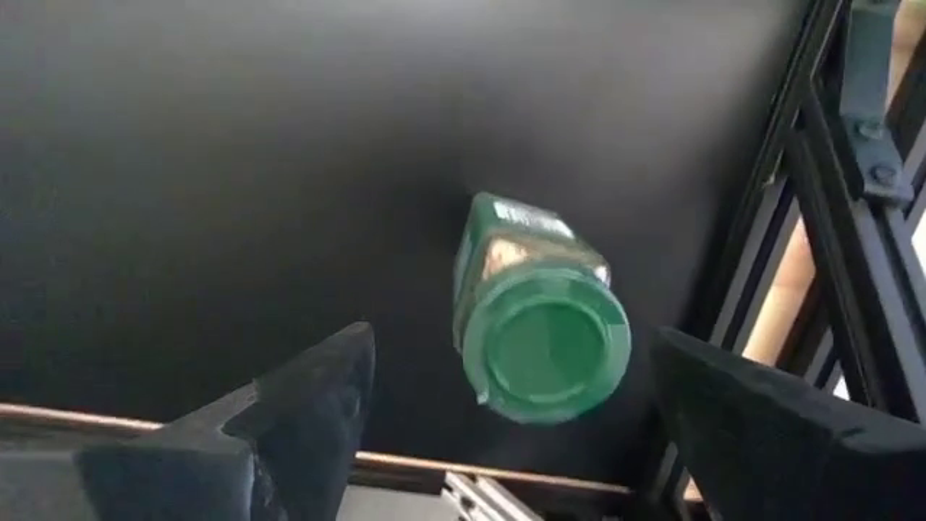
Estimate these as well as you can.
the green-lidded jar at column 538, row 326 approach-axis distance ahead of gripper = 18 mm
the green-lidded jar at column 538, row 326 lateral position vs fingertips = right 8 mm
